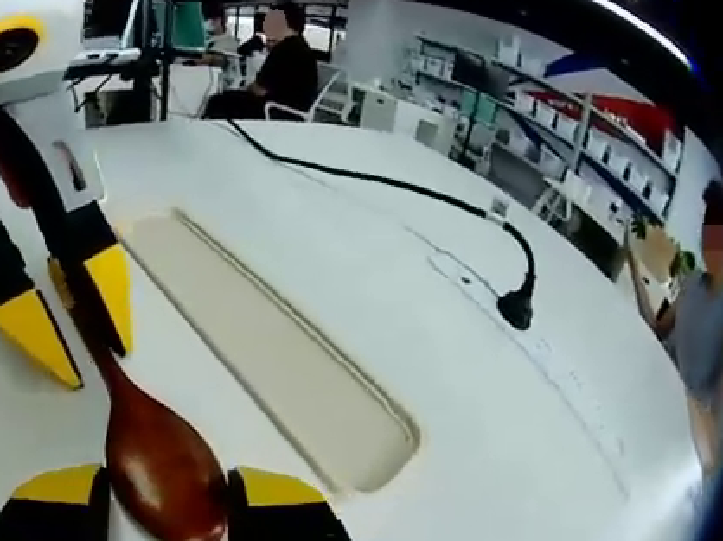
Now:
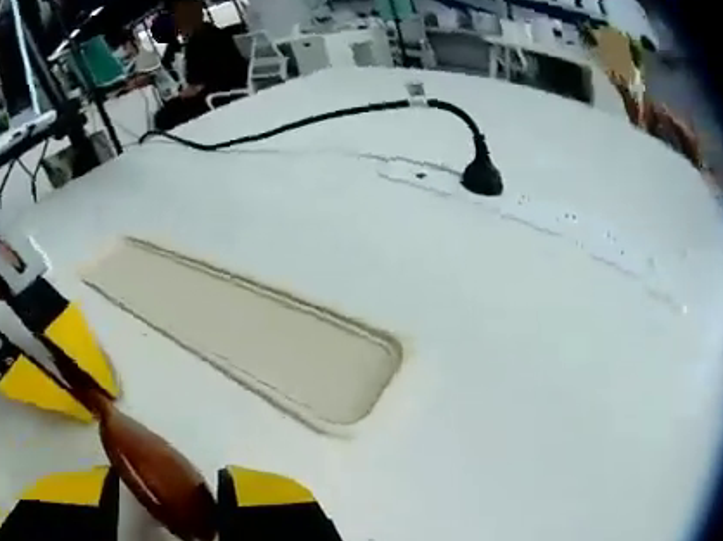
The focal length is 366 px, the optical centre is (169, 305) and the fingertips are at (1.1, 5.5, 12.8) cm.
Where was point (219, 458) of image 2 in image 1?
[231, 460]
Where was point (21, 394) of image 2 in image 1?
[14, 330]
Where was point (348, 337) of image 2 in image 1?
[371, 404]
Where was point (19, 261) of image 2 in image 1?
[79, 178]
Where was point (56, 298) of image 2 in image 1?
[106, 231]
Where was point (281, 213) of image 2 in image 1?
[332, 256]
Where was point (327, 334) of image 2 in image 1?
[352, 392]
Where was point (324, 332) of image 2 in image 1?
[349, 389]
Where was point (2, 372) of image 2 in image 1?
[2, 298]
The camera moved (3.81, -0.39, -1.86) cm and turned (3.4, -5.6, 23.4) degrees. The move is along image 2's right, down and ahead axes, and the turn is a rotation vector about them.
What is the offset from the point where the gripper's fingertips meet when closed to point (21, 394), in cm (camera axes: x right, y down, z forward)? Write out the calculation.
Match in image 1: (14, 330)
Lens distortion: too large to triangulate
Depth ≈ 15.3 cm
Right of the camera ≈ -6.7 cm
Down from the camera ≈ 4.1 cm
From the fingertips = (right, down, depth) - fingertips = (-6.7, 4.1, 15.3) - (1.1, 5.5, 12.8) = (-7.8, -1.4, 2.5) cm
Between the fingers? no
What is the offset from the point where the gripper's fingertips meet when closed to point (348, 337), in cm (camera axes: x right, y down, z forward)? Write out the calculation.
Match in image 1: (371, 404)
Lens distortion: too large to triangulate
Depth ≈ 15.2 cm
Right of the camera ≈ 8.2 cm
Down from the camera ≈ 1.5 cm
From the fingertips = (right, down, depth) - fingertips = (8.2, 1.5, 15.2) - (1.1, 5.5, 12.8) = (7.1, -4.0, 2.4) cm
Between the fingers? no
